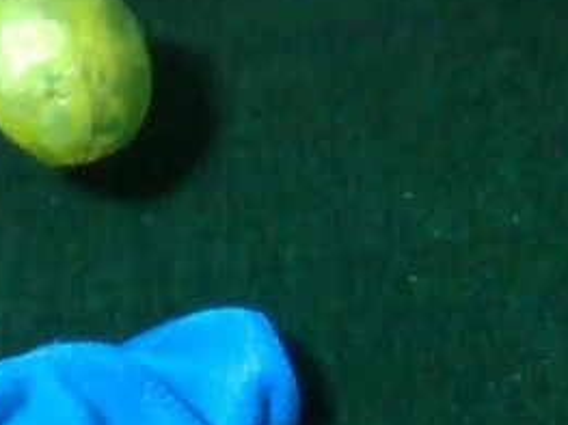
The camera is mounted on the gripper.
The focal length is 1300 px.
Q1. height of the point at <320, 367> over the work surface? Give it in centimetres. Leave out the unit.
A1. 0.0

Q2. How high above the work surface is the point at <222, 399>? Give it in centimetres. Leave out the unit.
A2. 2.0

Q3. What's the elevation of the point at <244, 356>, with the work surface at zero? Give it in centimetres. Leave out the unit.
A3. 2.2

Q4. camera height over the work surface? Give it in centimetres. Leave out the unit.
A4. 39.4

